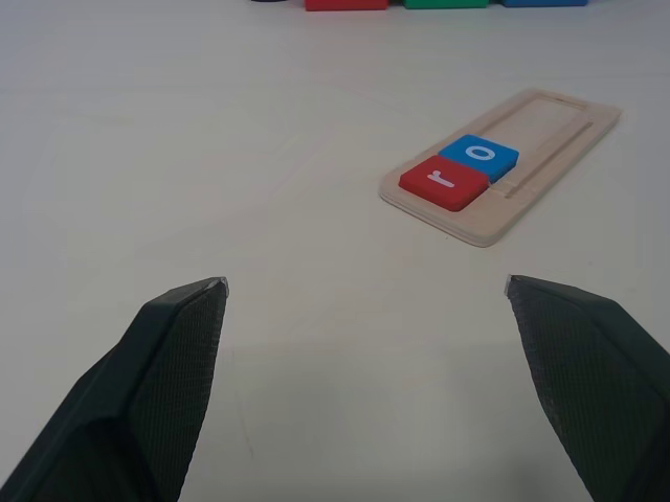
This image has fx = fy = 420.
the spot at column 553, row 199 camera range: 21 centimetres
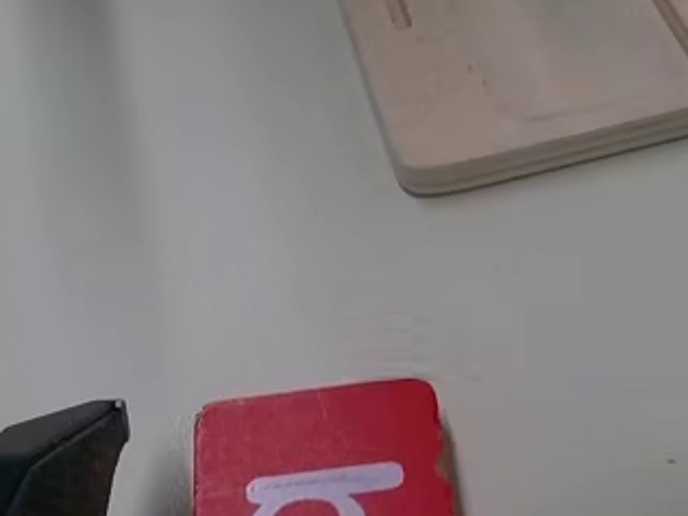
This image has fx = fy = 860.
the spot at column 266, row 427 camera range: 10 centimetres
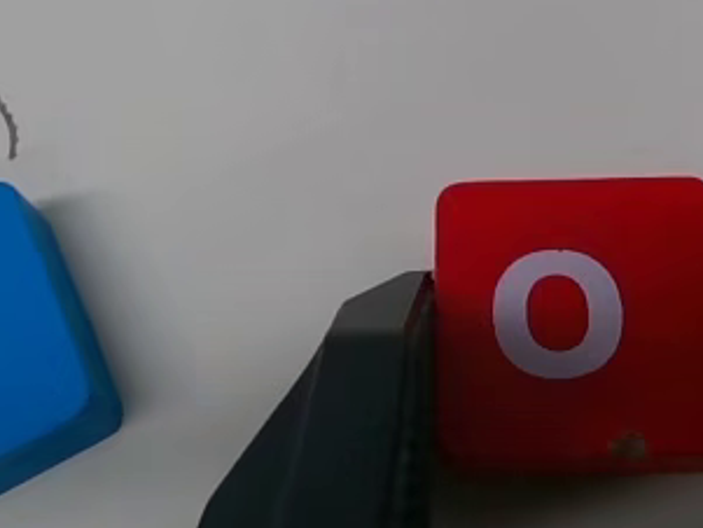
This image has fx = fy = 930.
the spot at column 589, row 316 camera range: 9 centimetres
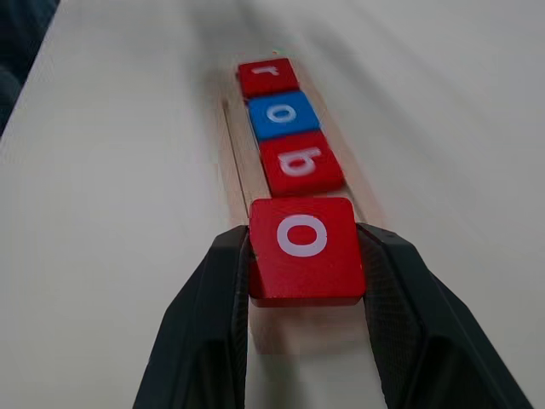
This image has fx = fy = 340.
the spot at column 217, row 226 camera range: 15 centimetres
